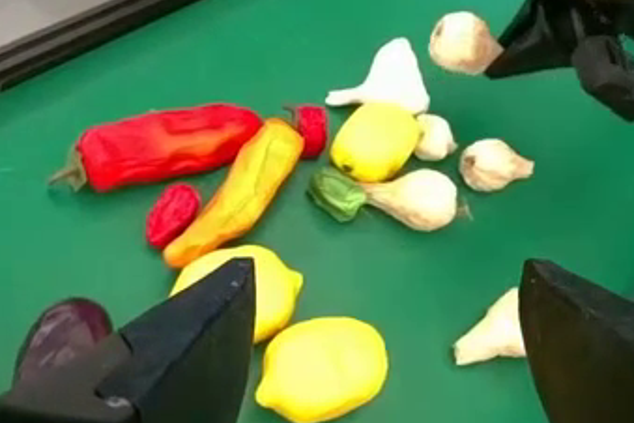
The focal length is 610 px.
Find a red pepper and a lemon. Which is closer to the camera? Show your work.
Red pepper: at (171, 143), depth: about 35.7 cm
Lemon: at (324, 367), depth: about 28.5 cm
Depths: 28.5 < 35.7
Answer: lemon
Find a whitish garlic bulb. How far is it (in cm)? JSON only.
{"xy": [436, 143], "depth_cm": 42.1}
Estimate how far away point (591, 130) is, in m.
0.504
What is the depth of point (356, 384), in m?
0.287
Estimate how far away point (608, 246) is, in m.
0.432
